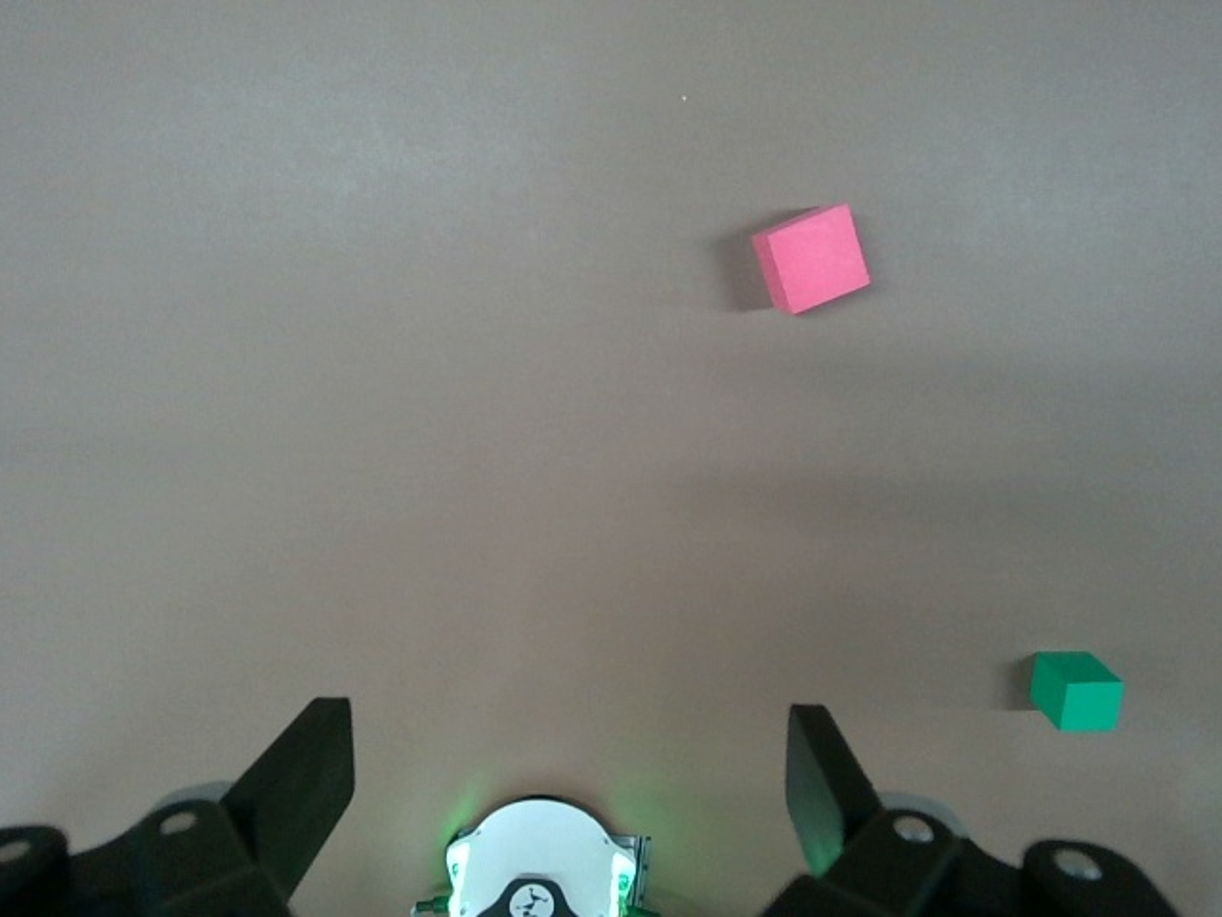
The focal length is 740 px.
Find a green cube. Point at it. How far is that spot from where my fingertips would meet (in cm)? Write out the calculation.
Where the fingertips would meet: at (570, 746), depth ≈ 16.4 cm
Green cube: at (1075, 688), depth ≈ 63.4 cm
Forward = object depth - fingertip depth = 63.4 - 16.4 = 47.0 cm
Right of the fingertips ≈ 40.7 cm
Down from the fingertips ≈ 12.9 cm
Total distance = √(forward² + right² + down²) = √(47.0² + 40.7² + 12.9²) = 63.5 cm
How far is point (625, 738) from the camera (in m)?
0.702
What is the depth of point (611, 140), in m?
0.550
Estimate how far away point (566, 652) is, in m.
0.675
